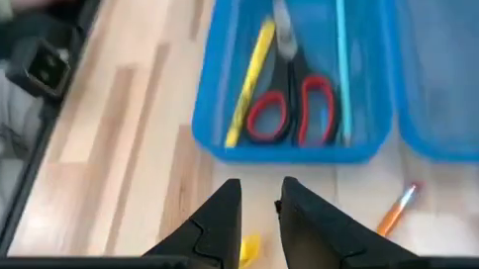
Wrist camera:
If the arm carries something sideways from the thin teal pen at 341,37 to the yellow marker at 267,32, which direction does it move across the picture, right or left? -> Left.
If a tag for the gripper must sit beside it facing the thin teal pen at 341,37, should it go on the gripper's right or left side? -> Right.
